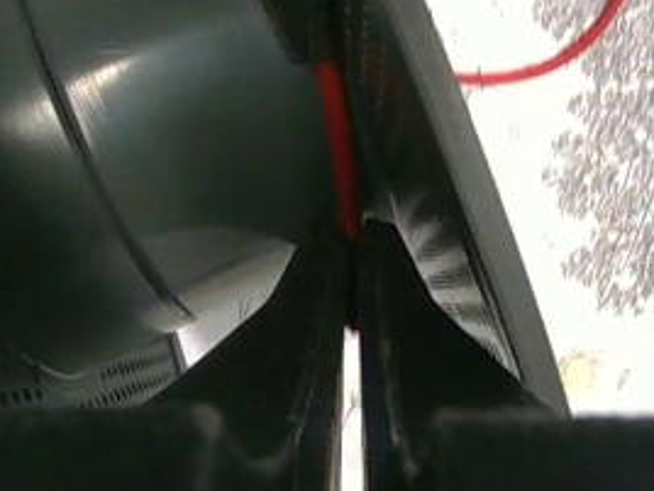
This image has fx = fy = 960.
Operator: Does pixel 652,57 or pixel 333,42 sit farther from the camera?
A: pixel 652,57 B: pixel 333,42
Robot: A
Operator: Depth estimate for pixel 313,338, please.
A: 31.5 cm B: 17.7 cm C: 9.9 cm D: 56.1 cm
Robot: C
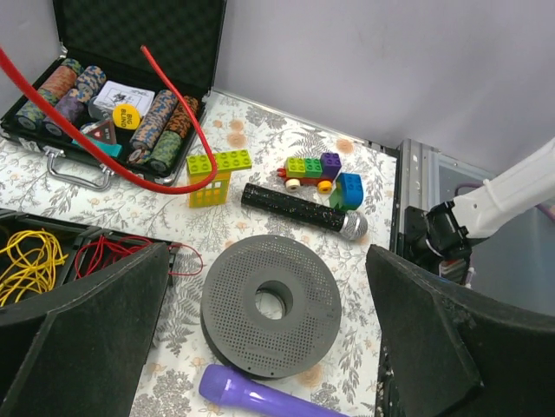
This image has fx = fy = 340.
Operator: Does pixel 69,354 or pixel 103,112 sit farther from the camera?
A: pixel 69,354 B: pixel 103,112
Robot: B
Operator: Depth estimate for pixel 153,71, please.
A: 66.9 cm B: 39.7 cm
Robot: A
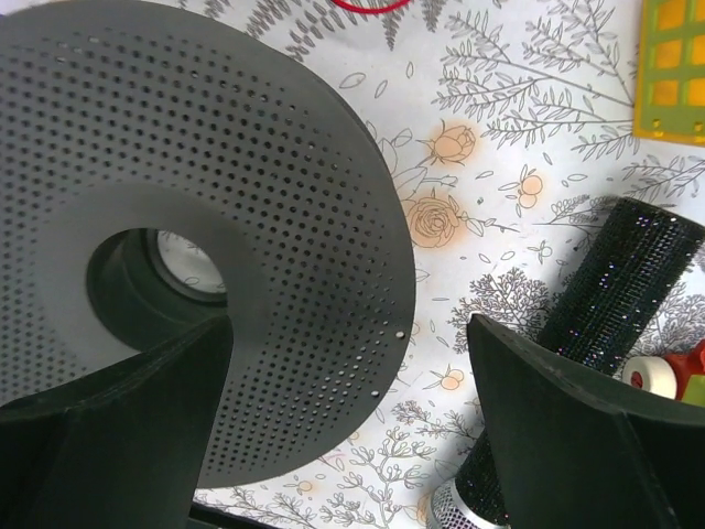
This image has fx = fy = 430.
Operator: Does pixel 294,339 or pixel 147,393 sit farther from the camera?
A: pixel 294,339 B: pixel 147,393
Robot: A
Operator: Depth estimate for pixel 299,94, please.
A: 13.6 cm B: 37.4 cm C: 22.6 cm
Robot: A
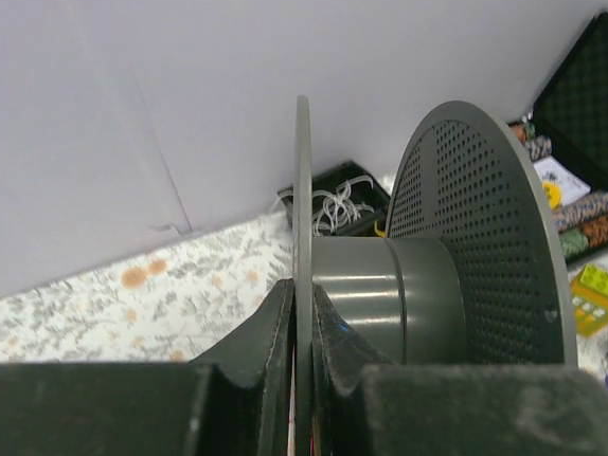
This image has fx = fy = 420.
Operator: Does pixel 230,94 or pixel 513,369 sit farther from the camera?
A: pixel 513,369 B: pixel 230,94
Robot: B
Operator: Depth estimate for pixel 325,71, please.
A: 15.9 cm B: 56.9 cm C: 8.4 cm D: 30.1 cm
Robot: B
